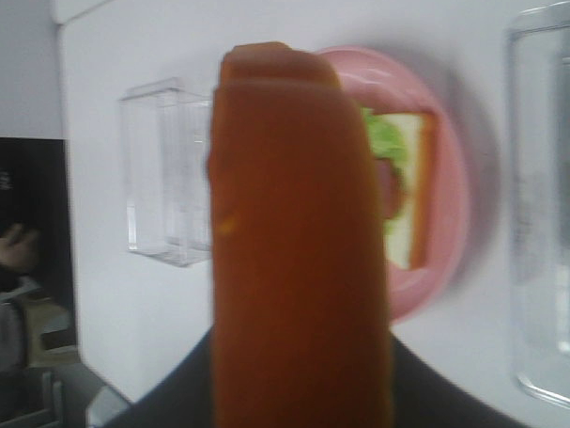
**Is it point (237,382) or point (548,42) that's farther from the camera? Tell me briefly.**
Looks like point (548,42).

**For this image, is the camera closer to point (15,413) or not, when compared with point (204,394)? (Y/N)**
N.

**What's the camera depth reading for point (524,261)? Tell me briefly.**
Roughly 29.7 cm from the viewpoint.

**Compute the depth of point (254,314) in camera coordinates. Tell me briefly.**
Depth: 6.9 cm.

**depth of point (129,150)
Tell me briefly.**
Somewhere near 65.1 cm.

